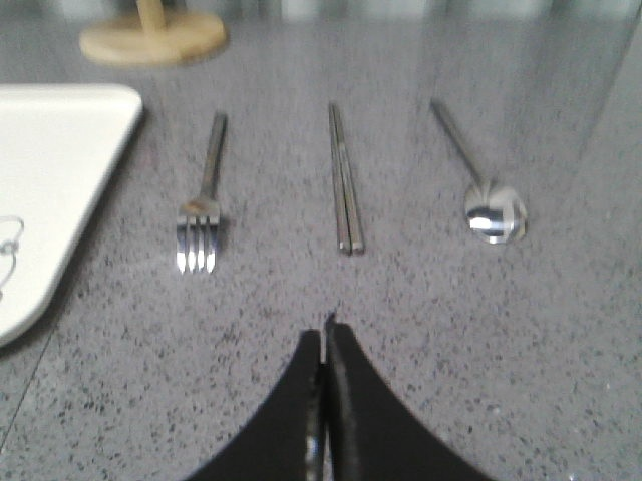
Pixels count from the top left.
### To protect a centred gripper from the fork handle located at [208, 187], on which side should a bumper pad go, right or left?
left

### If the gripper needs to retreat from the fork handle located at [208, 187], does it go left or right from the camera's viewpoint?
right

